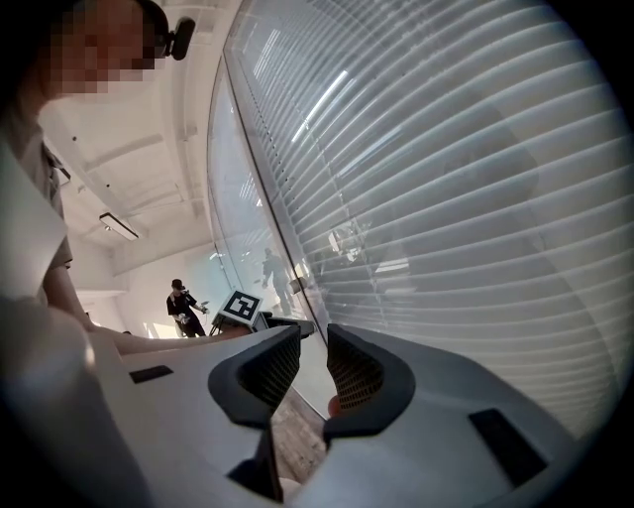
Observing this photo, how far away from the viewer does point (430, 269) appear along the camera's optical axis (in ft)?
0.412

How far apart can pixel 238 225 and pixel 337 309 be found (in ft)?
2.023

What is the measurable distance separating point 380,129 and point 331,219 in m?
0.130

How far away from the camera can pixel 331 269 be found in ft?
0.810

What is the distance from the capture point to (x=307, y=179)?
228mm

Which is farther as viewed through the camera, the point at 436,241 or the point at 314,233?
the point at 314,233

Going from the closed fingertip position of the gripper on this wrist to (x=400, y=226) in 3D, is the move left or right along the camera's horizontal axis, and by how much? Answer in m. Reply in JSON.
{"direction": "right", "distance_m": 0.094}

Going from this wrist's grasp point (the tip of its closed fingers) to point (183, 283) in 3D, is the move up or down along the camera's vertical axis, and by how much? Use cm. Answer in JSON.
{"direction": "down", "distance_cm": 83.3}

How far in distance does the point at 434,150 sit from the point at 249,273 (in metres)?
0.843

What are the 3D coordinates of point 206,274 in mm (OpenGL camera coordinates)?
(-3079, -659, -3695)

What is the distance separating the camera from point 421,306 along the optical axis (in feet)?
0.461

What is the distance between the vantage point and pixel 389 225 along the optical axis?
0.149 m

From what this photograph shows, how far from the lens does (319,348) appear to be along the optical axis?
1.144 ft

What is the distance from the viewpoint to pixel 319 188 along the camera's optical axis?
214mm

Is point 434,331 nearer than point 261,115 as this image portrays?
Yes

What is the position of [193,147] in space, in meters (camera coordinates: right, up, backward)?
(-2.088, 1.789, -1.841)

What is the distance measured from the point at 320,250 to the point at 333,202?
87mm

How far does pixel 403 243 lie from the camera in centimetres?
14.2

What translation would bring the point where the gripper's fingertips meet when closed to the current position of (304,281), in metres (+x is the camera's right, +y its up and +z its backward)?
(-0.015, -0.010, -0.204)

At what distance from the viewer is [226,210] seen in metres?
0.829

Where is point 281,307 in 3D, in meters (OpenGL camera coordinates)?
(-0.118, -0.200, -0.510)

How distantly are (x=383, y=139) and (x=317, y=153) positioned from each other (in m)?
0.103

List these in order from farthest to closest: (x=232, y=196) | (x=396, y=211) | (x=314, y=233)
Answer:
(x=232, y=196) > (x=314, y=233) > (x=396, y=211)

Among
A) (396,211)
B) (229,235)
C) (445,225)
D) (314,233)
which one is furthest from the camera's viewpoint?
(229,235)

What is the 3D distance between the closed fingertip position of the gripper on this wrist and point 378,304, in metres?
0.127

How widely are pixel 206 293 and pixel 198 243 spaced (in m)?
1.462

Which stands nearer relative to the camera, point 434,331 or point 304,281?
point 434,331
